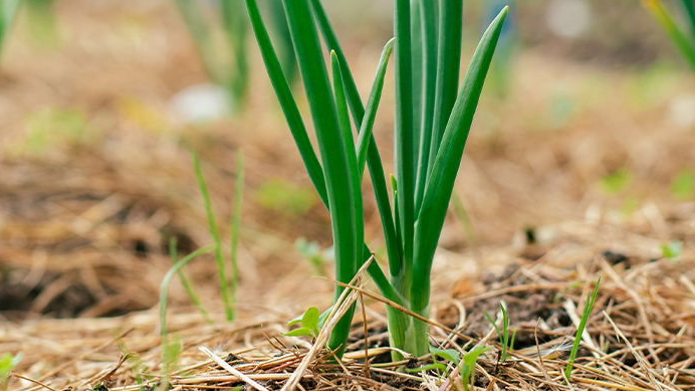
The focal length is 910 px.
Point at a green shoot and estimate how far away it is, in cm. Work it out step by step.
Location: (218, 244)
Endpoints: (230, 321), (237, 153)
Size in pixels = √((237 - 230)² + (321 - 153)²) = 168 px
True size ≈ 9.0 cm
Depth = focal length · true size / size in pixels = 910 · 9.0 / 168 = 48.8 cm
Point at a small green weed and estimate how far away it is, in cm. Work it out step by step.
Location: (582, 327)
Endpoints: (566, 381), (599, 276)
Size in pixels = √((599 - 566)² + (381 - 276)²) = 110 px
True size ≈ 4.4 cm
Depth = focal length · true size / size in pixels = 910 · 4.4 / 110 = 36.4 cm
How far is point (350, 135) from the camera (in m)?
0.375
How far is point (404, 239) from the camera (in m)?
0.390
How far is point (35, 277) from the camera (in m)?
0.595
